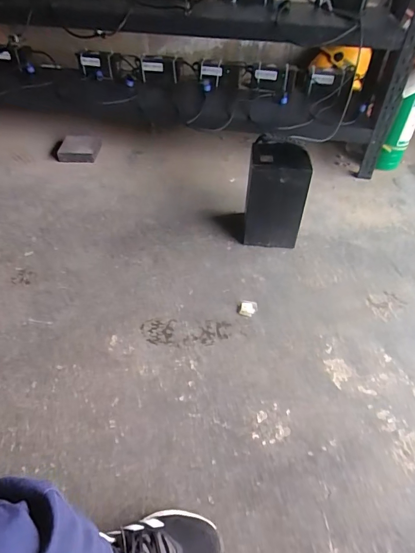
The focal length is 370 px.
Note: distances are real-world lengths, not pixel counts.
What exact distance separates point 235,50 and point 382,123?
1120 millimetres

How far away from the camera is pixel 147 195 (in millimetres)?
1333

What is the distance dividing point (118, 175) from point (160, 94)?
1.319 feet

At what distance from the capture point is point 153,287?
3.220 ft

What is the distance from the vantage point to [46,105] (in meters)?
1.47

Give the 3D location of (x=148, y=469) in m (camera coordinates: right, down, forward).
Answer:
(-0.107, 0.350, 0.669)

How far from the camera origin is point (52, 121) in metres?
1.51

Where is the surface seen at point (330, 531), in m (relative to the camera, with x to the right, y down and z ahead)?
(0.202, 0.421, 0.608)

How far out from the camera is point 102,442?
27.61 inches

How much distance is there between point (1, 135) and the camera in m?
1.57

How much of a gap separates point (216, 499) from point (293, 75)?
1.48 meters

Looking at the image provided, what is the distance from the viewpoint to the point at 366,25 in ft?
3.52

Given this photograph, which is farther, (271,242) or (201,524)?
(271,242)

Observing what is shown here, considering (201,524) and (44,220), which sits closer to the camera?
(201,524)

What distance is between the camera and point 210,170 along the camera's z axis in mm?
1431

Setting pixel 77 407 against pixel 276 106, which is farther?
pixel 276 106

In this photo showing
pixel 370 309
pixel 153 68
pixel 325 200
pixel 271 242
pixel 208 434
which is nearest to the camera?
pixel 208 434

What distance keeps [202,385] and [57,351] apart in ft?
1.12

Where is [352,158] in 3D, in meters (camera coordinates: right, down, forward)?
(0.589, -0.482, 1.502)

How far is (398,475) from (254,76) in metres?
1.41

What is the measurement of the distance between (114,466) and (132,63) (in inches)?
59.21

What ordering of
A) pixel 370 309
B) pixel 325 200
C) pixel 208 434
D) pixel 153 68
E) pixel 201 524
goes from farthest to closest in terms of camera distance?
pixel 153 68, pixel 325 200, pixel 370 309, pixel 208 434, pixel 201 524

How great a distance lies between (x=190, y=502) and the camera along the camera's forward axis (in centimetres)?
63.4
